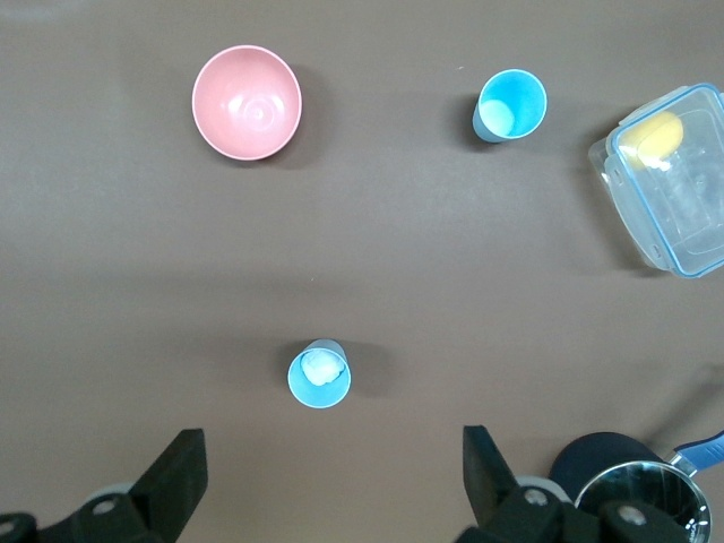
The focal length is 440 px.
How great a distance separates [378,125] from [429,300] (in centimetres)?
24.3

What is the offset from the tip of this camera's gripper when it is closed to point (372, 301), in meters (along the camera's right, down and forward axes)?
(0.022, -0.021, 0.438)

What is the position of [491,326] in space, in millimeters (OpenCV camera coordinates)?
(173, 73, 599)

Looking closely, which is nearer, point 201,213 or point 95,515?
point 95,515

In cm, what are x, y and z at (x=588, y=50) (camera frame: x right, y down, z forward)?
(28.7, -28.5, 55.4)

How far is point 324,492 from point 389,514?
10.1cm

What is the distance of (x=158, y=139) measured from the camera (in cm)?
58.7

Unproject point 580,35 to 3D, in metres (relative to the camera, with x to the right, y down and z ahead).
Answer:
(0.276, -0.303, 0.553)

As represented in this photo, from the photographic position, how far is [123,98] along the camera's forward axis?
0.58 metres

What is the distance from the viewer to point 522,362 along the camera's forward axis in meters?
0.60

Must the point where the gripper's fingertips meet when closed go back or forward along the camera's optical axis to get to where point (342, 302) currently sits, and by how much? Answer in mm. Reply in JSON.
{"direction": "forward", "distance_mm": 440}

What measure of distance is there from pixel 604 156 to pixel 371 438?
1.596 ft

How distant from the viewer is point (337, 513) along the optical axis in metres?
0.64

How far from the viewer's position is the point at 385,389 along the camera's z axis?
24.22 inches

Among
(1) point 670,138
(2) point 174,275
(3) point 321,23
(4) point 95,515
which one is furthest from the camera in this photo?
(2) point 174,275

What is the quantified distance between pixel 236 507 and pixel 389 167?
0.54m

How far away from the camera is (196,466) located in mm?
142

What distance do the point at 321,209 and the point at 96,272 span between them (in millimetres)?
331

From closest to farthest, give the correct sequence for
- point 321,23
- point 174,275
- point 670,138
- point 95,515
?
point 95,515, point 670,138, point 321,23, point 174,275

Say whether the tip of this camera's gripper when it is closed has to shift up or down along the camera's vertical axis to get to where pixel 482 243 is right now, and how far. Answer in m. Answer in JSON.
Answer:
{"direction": "up", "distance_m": 0.099}

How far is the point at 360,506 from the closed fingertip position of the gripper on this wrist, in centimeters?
55.0

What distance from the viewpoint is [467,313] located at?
1.962 feet

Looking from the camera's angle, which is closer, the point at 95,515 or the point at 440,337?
the point at 95,515

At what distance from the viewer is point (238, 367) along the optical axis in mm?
619

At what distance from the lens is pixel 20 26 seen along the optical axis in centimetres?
57.8

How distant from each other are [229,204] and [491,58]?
15.52 inches
